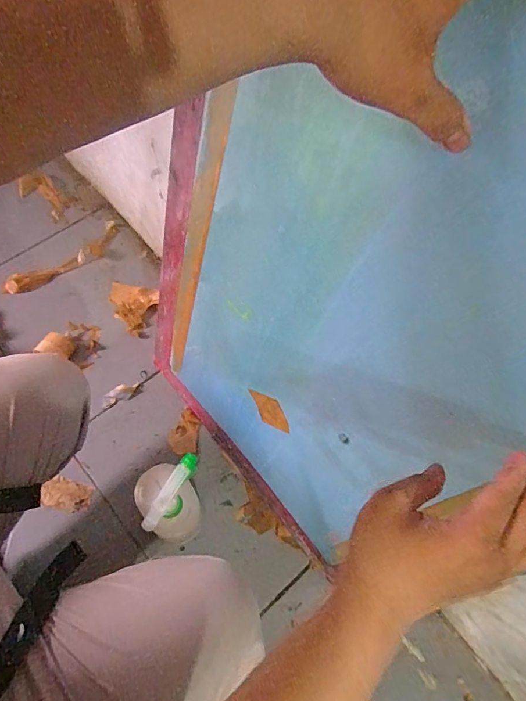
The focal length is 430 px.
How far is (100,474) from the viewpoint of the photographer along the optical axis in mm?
673

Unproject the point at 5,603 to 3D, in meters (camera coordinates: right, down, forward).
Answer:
(-0.216, 0.211, 0.330)

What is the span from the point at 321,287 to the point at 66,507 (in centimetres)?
54.1

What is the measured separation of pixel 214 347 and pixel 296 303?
20.1cm

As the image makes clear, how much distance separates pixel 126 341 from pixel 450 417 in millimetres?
605

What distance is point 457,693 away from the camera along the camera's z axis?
0.616m

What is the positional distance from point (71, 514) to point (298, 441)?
1.292 ft

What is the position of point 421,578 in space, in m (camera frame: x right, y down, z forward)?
(0.086, 0.127, 0.247)

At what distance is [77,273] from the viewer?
84.2 cm

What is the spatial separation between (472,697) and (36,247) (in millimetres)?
1052

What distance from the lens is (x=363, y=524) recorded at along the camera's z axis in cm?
27.1

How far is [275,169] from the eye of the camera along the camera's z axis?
354 millimetres

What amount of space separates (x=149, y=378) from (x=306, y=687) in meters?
0.578

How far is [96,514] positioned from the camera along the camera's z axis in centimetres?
64.6

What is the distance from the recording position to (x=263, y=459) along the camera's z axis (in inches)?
24.22

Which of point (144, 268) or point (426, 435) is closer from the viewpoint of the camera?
point (426, 435)

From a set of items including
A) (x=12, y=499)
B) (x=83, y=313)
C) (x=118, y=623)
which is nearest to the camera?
(x=118, y=623)

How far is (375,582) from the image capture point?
0.832 feet

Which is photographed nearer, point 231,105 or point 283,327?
point 231,105

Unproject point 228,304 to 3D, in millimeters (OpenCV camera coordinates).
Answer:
(-42, -54, 493)

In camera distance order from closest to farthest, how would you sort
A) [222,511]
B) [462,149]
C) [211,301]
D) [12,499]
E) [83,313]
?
[462,149] < [12,499] < [211,301] < [222,511] < [83,313]

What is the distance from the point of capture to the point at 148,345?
784 mm
